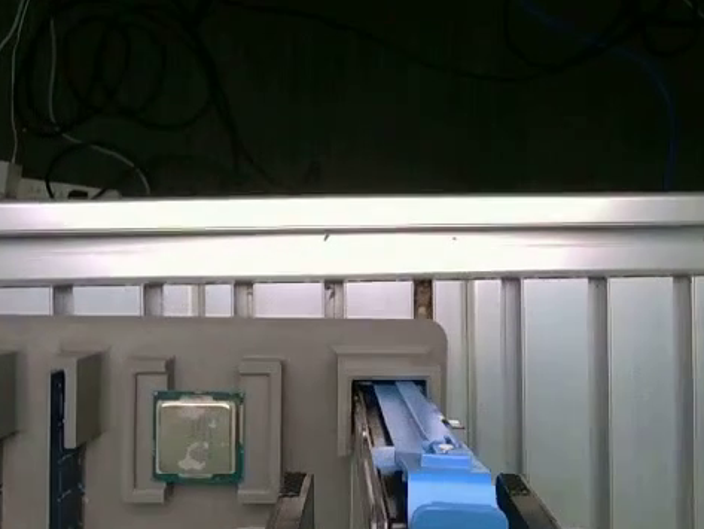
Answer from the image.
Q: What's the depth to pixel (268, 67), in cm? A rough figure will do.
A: About 109 cm from the camera.
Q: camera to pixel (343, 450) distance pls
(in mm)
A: It's about 221 mm away.
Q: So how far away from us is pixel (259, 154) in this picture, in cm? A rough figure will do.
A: Approximately 109 cm.
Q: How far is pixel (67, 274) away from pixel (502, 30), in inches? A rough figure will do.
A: Around 40 in, point to point.
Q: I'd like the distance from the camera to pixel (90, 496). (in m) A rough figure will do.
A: It's roughly 0.25 m from the lens.
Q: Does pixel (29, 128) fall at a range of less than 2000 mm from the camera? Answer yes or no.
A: yes
